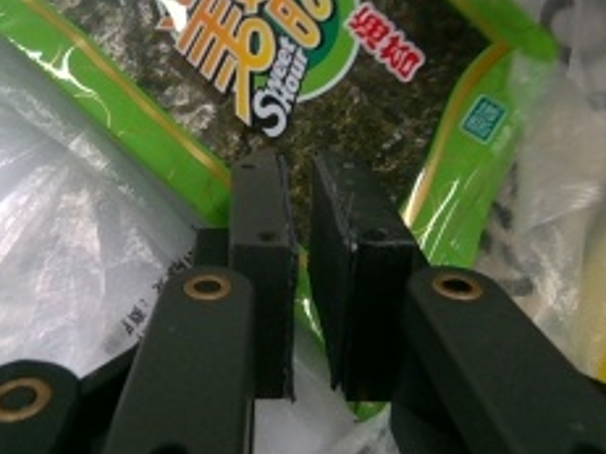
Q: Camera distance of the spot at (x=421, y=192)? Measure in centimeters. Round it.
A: 14 centimeters.
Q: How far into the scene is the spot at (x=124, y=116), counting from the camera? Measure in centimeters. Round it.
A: 11 centimeters.
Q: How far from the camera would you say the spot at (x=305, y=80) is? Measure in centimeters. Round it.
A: 13 centimeters.
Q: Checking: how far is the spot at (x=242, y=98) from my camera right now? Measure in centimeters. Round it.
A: 12 centimeters.
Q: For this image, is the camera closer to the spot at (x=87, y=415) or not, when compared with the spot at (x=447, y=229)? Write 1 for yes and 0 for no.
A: 1
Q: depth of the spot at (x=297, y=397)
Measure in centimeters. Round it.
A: 12 centimeters.
